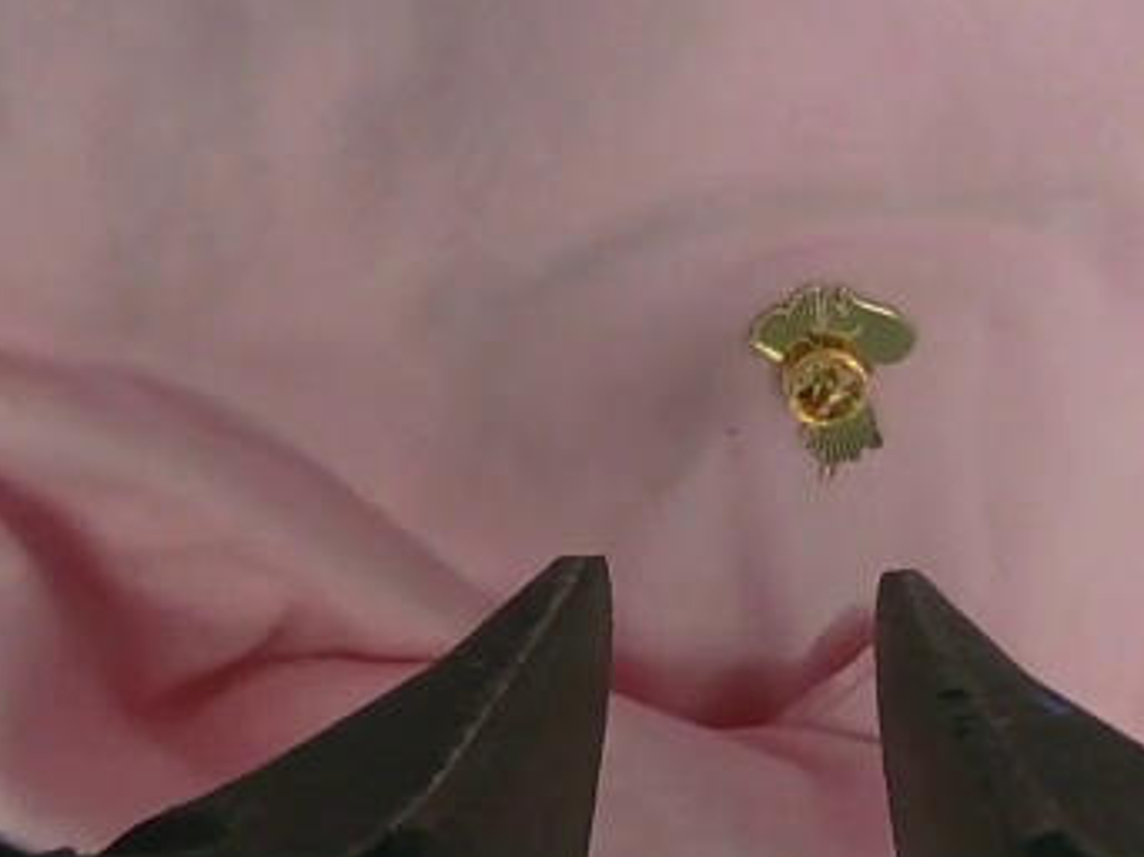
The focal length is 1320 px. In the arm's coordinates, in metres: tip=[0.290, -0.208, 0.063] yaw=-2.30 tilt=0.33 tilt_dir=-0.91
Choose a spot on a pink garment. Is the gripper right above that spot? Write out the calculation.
Pink garment: at (302, 61)
Spot straight below the gripper: (722, 404)
Gap right in the image ≈ -0.050 m
Gap up in the image ≈ 0.050 m
Image right, in the arm's axes = (cos(yaw), sin(yaw)) = (cos(-2.30), sin(-2.30)) = (-0.666, -0.746)
Image up, in the arm's axes = (-sin(yaw), cos(yaw)) = (0.746, -0.666)
Move = gap right * image right + gap up * image up = -0.050 * (-0.666, -0.746) + 0.050 * (0.746, -0.666) = (0.071, 0.004) m
Goal = tip + move = (0.290, -0.208) + (0.071, 0.004) = (0.361, -0.204) m
Length of the move = sqrt(0.071^2 + 0.004^2) = 0.071 m
Lined up (within 0.02 m)? 0.071 >= 0.02, so no
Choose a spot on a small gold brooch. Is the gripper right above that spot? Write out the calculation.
Small gold brooch: at (824, 339)
Spot straight below the gripper: (722, 404)
Gap right in the image ≈ 0.014 m
Gap up in the image ≈ 0.010 m
Image right, in the arm's axes = (cos(yaw), sin(yaw)) = (cos(-2.30), sin(-2.30)) = (-0.666, -0.746)
Image up, in the arm's axes = (-sin(yaw), cos(yaw)) = (0.746, -0.666)
Move = gap right * image right + gap up * image up = 0.014 * (-0.666, -0.746) + 0.010 * (0.746, -0.666) = (-0.002, -0.017) m
Goal = tip + move = (0.290, -0.208) + (-0.002, -0.017) = (0.288, -0.225) m
Length of the move = sqrt((-0.002)^2 + (-0.017)^2) = 0.017 m
Lined up (within 0.02 m)? 0.017 < 0.02, so yes
